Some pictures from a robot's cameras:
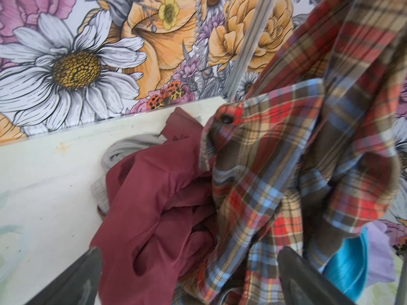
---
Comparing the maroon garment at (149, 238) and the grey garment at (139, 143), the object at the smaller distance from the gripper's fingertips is the maroon garment.
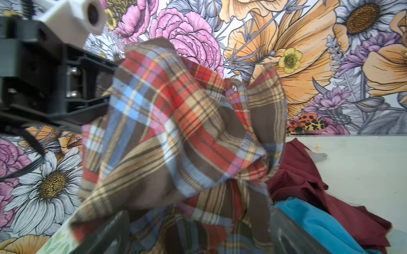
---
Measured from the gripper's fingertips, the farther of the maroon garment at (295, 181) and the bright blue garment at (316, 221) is the maroon garment.
